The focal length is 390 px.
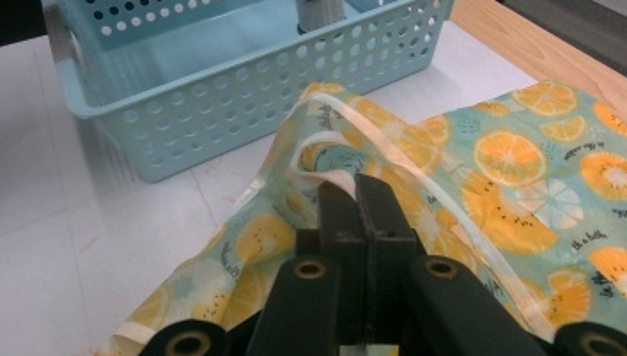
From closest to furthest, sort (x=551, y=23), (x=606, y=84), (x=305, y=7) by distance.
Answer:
1. (x=305, y=7)
2. (x=606, y=84)
3. (x=551, y=23)

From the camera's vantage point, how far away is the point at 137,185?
291mm

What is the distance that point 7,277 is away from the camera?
251 millimetres

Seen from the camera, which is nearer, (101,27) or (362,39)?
(362,39)

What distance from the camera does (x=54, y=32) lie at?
0.28 meters

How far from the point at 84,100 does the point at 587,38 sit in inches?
68.09

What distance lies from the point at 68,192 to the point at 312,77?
204 millimetres

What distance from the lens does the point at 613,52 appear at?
1371 mm

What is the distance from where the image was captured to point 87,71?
28.3 cm

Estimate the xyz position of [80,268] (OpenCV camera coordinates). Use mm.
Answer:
(-153, 60, 252)

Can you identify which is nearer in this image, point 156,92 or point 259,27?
point 156,92

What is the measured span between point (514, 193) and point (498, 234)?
0.04 meters

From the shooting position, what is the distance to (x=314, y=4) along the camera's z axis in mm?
261

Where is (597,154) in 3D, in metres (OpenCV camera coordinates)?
(0.208, -0.017, 0.278)

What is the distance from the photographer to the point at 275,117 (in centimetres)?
29.9

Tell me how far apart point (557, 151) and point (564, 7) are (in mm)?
1625

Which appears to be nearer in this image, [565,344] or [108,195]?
[565,344]

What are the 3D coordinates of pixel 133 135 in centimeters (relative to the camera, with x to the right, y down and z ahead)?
(-11.4, -2.7, 24.5)

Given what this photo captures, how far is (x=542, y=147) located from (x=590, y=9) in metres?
1.57

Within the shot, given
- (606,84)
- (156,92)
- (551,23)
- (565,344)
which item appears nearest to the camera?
(565,344)

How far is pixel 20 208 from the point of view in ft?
0.93

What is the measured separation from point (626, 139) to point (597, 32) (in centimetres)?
151.7

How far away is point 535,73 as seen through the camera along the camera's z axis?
375 millimetres
